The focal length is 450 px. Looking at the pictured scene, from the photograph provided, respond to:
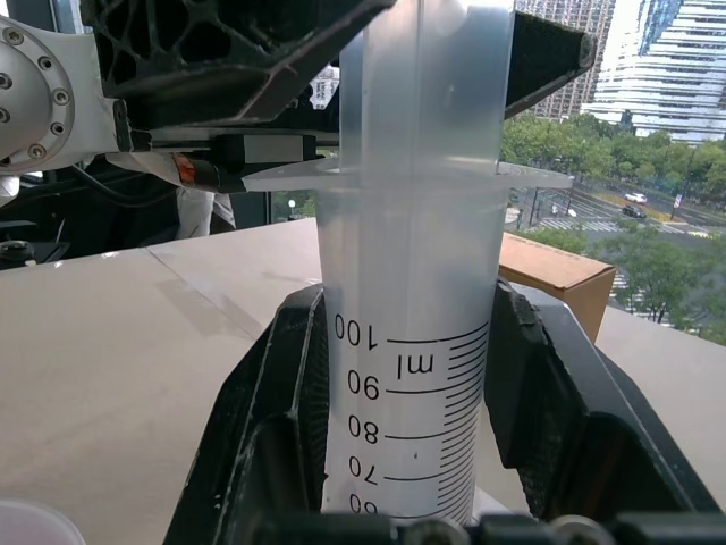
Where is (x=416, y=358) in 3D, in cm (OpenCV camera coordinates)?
(1.1, 1.5, 7.9)

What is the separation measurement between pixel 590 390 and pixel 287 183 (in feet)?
0.186

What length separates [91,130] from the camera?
17.3 centimetres

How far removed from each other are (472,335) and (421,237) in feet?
0.070

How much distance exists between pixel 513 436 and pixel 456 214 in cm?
3.8

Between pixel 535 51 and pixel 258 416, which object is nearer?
pixel 258 416

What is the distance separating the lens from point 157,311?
0.446 m

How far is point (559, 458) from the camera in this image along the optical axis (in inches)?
2.44

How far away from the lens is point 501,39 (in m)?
0.071

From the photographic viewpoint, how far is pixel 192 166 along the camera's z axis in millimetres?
127

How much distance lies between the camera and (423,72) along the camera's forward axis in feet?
0.220

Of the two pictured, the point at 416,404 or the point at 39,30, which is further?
the point at 39,30

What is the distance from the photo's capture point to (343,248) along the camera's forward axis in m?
0.079

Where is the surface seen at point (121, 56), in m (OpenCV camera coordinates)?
(-0.039, -0.036, 0.075)

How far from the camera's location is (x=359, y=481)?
9.2 centimetres

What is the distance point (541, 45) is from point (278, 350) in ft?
0.255

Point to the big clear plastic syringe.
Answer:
[408, 341]

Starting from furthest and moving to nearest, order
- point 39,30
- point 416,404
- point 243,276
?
point 243,276, point 39,30, point 416,404
